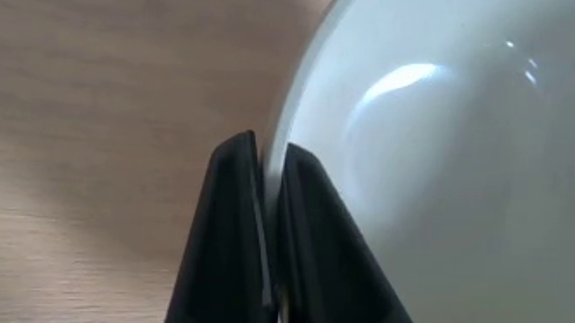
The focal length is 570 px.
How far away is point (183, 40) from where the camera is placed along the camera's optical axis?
0.586ft

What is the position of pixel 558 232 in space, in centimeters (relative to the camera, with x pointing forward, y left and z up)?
(19.7, -8.9, -2.4)

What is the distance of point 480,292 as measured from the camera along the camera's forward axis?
19.2 cm

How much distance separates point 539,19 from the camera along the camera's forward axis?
180mm

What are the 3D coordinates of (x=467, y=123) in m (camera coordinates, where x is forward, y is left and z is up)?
(0.192, -0.058, 0.012)

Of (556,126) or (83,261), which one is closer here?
(83,261)

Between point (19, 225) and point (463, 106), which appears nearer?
point (19, 225)

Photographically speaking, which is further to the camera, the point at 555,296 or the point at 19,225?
the point at 555,296

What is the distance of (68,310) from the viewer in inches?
5.29

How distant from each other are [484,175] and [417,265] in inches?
1.50

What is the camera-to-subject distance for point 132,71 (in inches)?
6.42

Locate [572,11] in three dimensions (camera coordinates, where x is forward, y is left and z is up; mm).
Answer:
(178, -84, 44)

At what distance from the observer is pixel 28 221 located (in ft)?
0.435

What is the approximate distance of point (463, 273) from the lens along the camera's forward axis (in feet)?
0.631

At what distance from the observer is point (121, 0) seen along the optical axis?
0.166m

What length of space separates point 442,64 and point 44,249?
13.1cm

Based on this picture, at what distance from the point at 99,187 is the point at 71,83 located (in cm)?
2.9

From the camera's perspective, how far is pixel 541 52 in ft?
0.615

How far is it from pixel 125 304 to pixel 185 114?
0.061 meters
